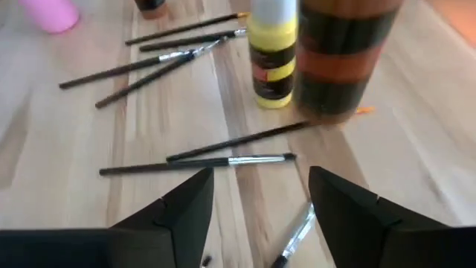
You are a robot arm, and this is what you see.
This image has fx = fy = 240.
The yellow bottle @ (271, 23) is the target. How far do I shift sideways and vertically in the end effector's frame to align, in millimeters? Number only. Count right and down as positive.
[6, -66]
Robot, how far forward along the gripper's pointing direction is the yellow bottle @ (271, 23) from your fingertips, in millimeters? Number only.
55
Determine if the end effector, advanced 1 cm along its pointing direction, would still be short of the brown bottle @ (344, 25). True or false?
true
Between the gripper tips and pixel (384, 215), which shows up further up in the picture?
the gripper tips
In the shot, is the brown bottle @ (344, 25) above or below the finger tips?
above
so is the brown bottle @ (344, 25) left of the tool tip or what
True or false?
false
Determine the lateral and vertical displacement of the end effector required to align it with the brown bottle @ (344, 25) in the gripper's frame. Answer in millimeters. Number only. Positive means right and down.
[39, -64]
